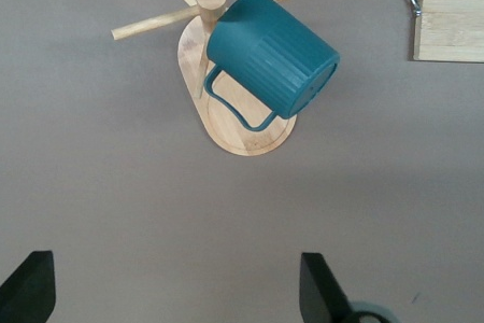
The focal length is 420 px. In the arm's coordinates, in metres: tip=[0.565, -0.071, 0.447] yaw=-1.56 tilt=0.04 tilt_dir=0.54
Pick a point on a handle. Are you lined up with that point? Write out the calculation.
Handle: pixel (213, 74)
Going straight down, the gripper lands at: (203, 146)
Offset right in the image ≈ 0.016 m
Offset up in the image ≈ 0.092 m
Image right, in the arm's axes = (cos(yaw), sin(yaw)) = (cos(-1.56), sin(-1.56)) = (0.011, -1.000)
Image up, in the arm's axes = (-sin(yaw), cos(yaw)) = (1.000, 0.011)
Move = offset right × image right + offset up × image up = 0.016 × (0.011, -1.000) + 0.092 × (1.000, 0.011) = (0.092, -0.015) m
Goal = tip + move = (0.565, -0.071) + (0.092, -0.015) = (0.657, -0.086) m
Distance to move = √(0.092² + (-0.015)²) = 0.093 m
Lined up (within 0.02 m)? 0.093 ≥ 0.02, so no
